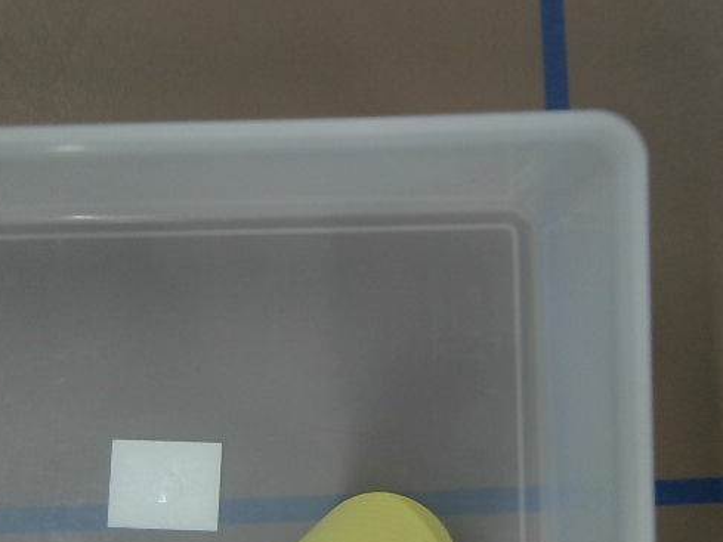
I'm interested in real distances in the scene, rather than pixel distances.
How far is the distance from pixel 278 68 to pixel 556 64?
13.0 cm

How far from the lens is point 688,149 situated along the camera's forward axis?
0.31 metres

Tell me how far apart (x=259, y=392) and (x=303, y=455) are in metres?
0.03

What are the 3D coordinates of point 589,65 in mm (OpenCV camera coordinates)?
(106, -96, 317)

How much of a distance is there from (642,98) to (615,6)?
0.150 feet

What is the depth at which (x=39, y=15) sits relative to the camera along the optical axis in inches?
12.86

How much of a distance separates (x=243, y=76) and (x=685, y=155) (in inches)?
8.21

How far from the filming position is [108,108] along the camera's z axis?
0.32 metres

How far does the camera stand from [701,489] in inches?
11.95

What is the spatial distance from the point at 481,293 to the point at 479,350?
26 millimetres

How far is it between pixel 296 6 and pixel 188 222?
0.11 meters

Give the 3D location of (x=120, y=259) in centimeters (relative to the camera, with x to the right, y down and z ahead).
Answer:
(-10.9, -0.5, 31.5)

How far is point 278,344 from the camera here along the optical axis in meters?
0.31

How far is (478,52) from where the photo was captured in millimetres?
319

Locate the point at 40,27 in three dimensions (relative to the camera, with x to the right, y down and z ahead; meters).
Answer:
(-0.151, -0.115, 0.326)

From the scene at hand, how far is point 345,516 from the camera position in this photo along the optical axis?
26.0 centimetres

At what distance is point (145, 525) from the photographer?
0.31m

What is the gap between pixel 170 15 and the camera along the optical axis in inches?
12.78
